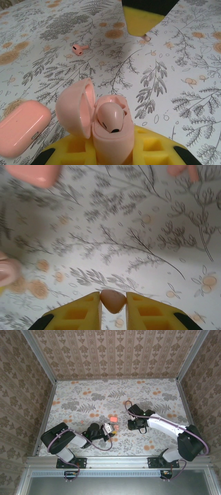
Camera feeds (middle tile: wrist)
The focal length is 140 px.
- i wonder if the pinched earbud at (112, 298) is wider than 1.6 inches
Answer yes or no.
- No.
